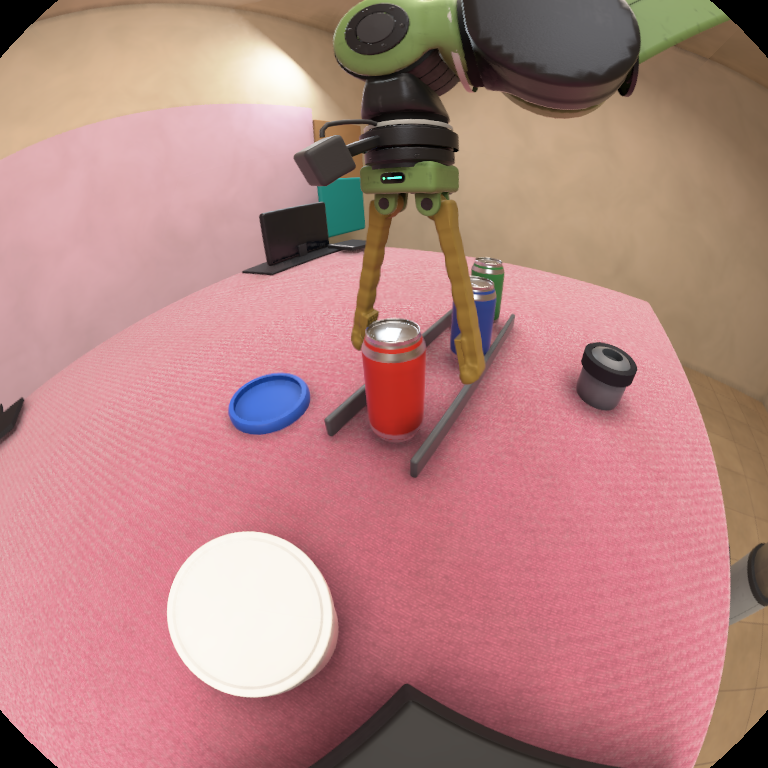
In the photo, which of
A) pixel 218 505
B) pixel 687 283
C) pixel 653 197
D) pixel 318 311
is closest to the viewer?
pixel 218 505

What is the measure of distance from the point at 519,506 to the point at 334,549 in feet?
0.544

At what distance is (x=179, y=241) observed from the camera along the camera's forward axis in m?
1.252

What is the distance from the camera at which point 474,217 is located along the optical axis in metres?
2.154

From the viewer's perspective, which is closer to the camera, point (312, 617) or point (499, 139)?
point (312, 617)

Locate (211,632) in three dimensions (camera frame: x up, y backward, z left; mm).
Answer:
(-149, -117, 103)

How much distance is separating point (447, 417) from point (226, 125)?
1992mm

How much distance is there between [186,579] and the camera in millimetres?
143

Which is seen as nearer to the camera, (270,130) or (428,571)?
(428,571)

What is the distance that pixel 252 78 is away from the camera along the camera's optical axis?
3.567 ft

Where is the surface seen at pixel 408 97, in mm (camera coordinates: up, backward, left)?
(168, -122, -14)

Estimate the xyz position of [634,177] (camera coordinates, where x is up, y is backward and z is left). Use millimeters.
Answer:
(1437, -1239, -1743)

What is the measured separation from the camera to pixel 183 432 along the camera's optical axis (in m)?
0.336

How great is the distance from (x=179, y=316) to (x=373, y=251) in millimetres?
739

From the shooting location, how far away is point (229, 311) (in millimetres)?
674

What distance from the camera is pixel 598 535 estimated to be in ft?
0.658

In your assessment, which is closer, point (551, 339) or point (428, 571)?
point (428, 571)

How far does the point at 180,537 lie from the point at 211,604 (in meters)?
0.123

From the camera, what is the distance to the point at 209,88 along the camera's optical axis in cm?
93.4

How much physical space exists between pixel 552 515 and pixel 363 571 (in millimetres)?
172

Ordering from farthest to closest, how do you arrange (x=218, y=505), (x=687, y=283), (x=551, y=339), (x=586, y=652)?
(x=687, y=283) → (x=551, y=339) → (x=218, y=505) → (x=586, y=652)

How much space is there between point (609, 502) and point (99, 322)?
1.855m

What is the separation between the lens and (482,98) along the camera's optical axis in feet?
4.908
